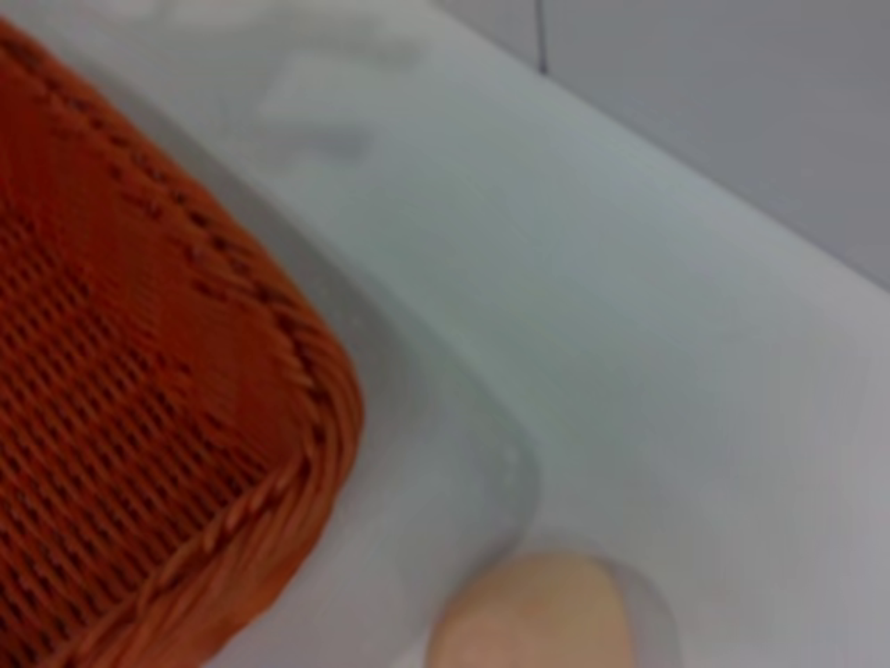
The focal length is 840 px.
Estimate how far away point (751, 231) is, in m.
0.31
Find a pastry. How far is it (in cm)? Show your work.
Position in the image: (536, 622)
Opposite edges: (445, 610), (625, 610)
Size in the image = 625 - 445 = 180 px
True size: about 5.4 cm
Distance = focal length * true size / size in the image = 840 * 5.4 / 180 = 25.2 cm
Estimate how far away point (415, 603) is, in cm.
26.4
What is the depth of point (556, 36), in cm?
33.5
